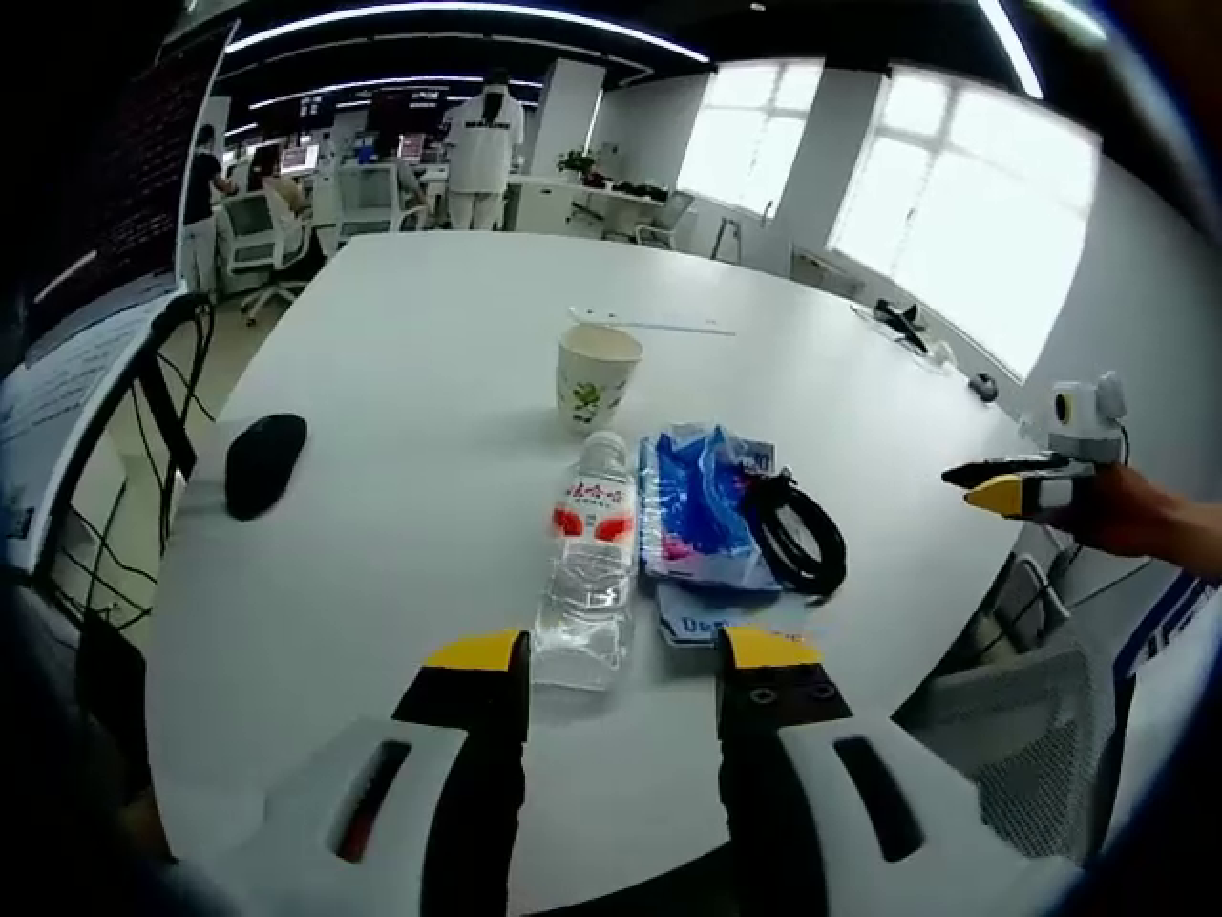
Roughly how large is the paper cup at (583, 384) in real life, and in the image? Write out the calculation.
True size ≈ 9.3 cm
Edges: (565, 423), (610, 328)
Size in the image = √((610 - 565)² + (423 - 328)²) = 105 px
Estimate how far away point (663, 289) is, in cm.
76.5
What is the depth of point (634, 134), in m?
4.48
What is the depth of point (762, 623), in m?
0.24
